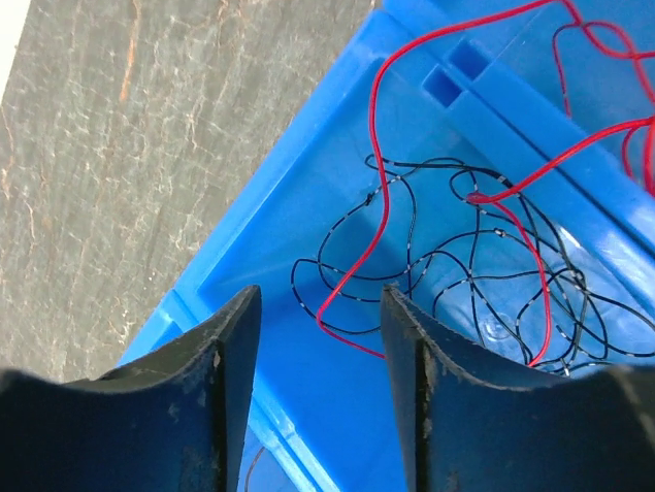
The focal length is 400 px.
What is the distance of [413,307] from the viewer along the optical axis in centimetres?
12.0

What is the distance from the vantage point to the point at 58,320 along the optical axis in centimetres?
45.7

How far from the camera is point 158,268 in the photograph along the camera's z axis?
36.5cm

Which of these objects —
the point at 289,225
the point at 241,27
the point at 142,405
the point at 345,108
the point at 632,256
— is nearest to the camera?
the point at 142,405

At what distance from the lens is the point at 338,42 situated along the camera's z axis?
258 mm

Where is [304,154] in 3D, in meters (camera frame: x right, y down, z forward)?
(-0.009, -0.035, 0.155)

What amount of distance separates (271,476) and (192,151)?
260mm

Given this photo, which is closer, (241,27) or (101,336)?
(241,27)

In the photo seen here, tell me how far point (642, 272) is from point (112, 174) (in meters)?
0.401

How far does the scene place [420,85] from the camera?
13.2 centimetres

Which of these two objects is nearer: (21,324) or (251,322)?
(251,322)

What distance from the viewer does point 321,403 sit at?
0.191 metres

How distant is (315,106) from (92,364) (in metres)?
0.426

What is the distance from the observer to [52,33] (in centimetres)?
39.1

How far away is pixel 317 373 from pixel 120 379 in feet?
0.476

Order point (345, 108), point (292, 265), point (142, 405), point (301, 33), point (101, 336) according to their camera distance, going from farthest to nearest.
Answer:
point (101, 336) > point (301, 33) > point (292, 265) > point (345, 108) > point (142, 405)

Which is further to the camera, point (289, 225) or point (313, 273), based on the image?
point (313, 273)

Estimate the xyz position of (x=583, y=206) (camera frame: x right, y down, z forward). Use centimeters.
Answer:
(7.3, -1.1, 11.5)

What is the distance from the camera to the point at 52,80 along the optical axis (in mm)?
401

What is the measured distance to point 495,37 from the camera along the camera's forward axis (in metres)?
0.213

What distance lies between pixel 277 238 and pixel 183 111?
0.613ft

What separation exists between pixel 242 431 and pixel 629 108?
0.221 meters

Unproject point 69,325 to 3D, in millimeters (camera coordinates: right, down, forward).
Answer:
(-290, 89, 448)
